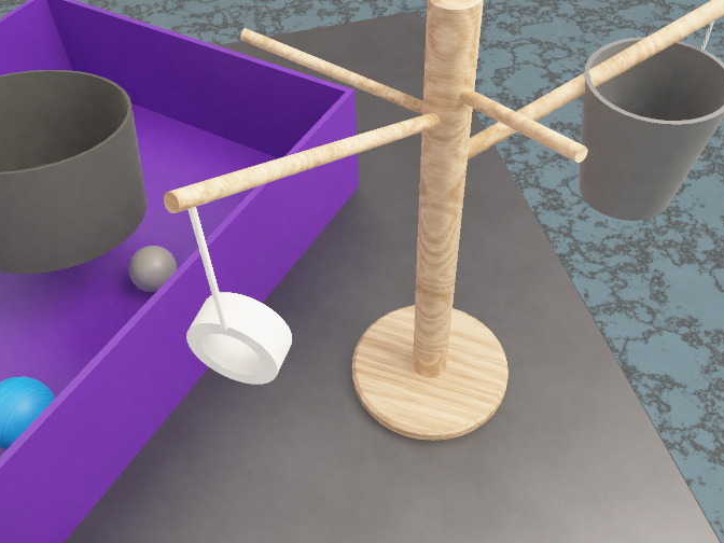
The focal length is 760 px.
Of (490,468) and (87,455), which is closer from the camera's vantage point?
(87,455)

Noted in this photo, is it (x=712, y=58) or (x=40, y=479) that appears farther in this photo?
(x=40, y=479)

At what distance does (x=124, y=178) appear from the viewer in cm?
60.9

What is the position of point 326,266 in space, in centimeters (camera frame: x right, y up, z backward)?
(-3.3, 0.5, -71.7)

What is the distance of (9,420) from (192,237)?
25.3 cm

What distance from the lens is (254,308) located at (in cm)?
35.4

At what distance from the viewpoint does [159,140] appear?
2.760 feet

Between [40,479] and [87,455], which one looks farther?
[87,455]

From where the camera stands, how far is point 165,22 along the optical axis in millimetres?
2358

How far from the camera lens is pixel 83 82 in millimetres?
665

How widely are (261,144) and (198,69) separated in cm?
10.0

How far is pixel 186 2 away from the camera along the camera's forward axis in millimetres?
2429

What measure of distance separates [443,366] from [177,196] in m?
0.378

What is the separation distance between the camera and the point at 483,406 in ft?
1.967

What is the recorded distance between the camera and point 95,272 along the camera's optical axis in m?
0.717

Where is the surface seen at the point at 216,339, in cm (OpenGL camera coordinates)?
(-7.3, -3.4, -37.9)

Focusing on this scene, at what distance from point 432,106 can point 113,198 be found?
30.4cm
